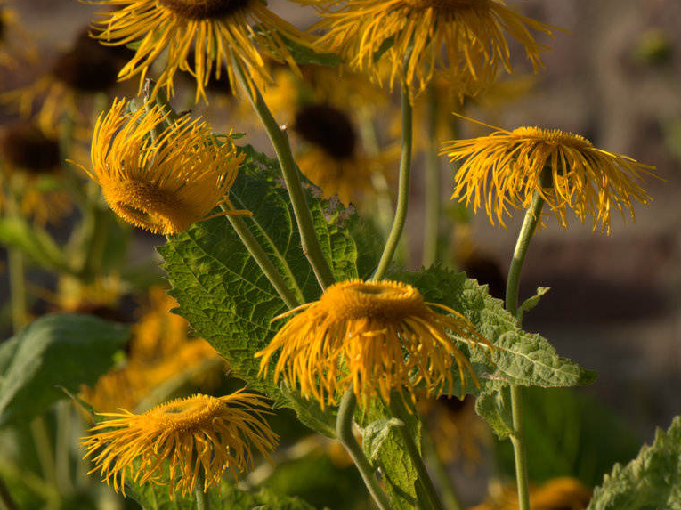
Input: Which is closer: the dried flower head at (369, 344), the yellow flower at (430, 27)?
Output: I'd say the dried flower head.
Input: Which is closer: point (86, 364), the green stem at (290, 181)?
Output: I'd say the green stem at (290, 181).
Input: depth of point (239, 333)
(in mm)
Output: Roughly 464 millimetres.
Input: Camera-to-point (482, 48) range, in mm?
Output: 459 millimetres from the camera.
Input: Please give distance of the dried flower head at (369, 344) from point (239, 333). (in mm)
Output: I get 91 millimetres.
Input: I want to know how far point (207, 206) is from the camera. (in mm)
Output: 415 millimetres, roughly.
